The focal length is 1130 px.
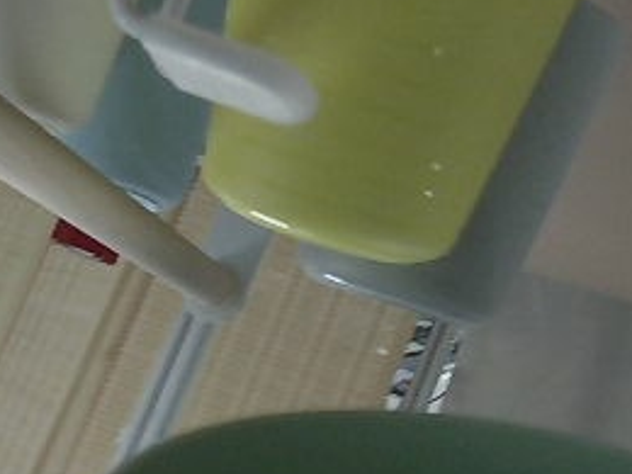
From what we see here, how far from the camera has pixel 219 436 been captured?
208 mm

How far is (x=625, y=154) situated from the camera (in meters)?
0.524

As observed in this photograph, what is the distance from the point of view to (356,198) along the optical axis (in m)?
0.244

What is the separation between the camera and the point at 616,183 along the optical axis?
55.7 cm

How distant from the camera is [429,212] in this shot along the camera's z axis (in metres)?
0.250
